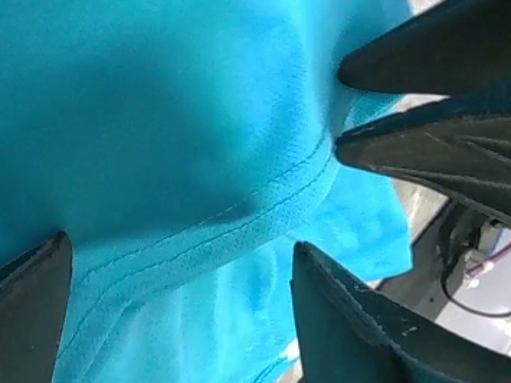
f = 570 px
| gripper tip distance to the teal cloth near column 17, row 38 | 7 cm |
